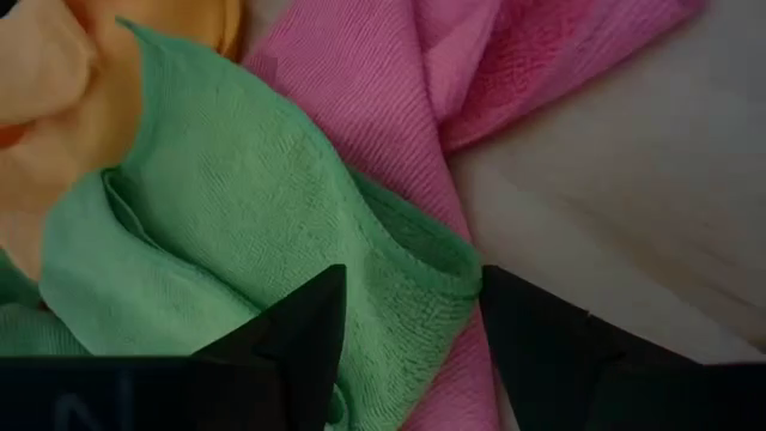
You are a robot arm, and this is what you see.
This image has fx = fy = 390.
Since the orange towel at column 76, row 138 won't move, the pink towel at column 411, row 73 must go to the left in the image to meet it.
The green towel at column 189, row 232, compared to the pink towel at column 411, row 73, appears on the left side in the image.
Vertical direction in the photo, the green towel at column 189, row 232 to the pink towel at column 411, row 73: up.
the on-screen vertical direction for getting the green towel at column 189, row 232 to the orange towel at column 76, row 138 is up
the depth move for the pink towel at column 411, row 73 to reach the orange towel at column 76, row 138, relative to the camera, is farther
